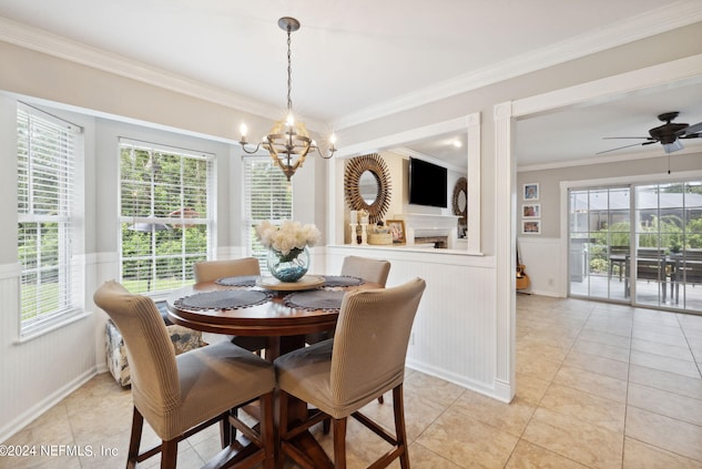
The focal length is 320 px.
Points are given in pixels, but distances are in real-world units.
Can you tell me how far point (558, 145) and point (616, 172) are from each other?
148 centimetres

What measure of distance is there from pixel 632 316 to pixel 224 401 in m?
5.59

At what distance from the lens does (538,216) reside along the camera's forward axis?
239 inches

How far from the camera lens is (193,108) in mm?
2724

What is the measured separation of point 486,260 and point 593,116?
2.50 m

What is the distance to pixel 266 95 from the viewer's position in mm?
2929

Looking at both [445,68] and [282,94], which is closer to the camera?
[445,68]

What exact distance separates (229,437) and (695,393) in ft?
11.2

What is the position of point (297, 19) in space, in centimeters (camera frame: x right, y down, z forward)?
(-31, -127, 187)

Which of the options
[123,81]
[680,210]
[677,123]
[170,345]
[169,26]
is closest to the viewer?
[170,345]

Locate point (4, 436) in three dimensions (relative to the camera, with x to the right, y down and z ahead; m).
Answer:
(-2.07, 1.21, 1.88)

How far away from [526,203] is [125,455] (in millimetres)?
6721

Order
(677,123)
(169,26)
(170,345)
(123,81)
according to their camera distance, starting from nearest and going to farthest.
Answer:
(170,345)
(169,26)
(123,81)
(677,123)

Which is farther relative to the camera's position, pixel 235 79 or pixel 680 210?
pixel 680 210

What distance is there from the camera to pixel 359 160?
4.04 m

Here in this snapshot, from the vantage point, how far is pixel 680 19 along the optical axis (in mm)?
1734

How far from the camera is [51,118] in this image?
235cm

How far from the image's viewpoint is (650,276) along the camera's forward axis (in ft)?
16.4

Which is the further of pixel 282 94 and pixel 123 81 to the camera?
pixel 282 94

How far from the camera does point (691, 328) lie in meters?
3.96

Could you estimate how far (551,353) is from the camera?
10.6 feet

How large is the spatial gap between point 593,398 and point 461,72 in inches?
105

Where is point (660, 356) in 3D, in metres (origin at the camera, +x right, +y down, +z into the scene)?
(3.08, 1.21, 3.14)
